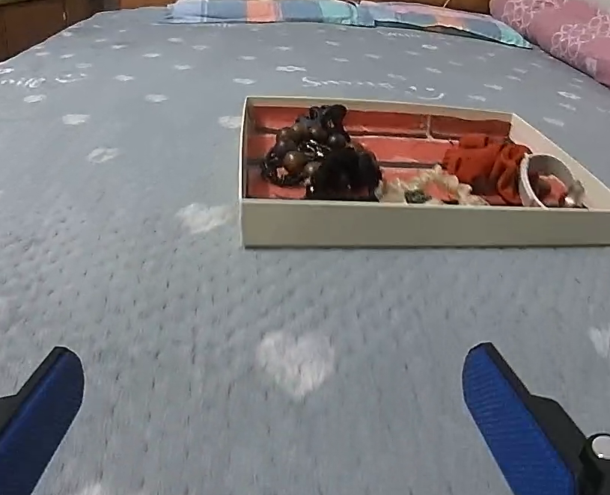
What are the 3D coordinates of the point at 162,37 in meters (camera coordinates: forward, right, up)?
(1.058, -0.361, 0.536)

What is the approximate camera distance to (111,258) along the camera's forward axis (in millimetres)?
282

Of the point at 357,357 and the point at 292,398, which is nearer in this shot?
the point at 292,398

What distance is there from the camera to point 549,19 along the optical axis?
1324mm

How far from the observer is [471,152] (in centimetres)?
39.4

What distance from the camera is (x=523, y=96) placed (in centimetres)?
77.1

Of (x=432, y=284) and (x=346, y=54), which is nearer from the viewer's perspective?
(x=432, y=284)

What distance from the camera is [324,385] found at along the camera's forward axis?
0.711ft

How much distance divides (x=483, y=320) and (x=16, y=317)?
27.2cm

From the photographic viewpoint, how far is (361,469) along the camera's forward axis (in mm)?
178

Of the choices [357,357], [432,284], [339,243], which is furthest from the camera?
[339,243]

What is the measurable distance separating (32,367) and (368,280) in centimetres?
20.0

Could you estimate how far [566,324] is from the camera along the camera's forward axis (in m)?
0.259

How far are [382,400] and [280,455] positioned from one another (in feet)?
0.188

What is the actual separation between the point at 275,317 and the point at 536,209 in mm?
206

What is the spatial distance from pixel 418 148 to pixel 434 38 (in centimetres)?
103.1

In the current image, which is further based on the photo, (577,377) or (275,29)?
(275,29)

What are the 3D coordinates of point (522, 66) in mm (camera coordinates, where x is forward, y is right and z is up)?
(1088, 600, 479)

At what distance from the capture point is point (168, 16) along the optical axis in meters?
1.329

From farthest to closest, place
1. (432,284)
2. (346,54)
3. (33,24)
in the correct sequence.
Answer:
(33,24) > (346,54) > (432,284)

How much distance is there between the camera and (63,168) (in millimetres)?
385

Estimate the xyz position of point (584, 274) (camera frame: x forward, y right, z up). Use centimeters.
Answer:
(30.4, 21.1, -2.3)

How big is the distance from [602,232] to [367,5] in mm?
1399
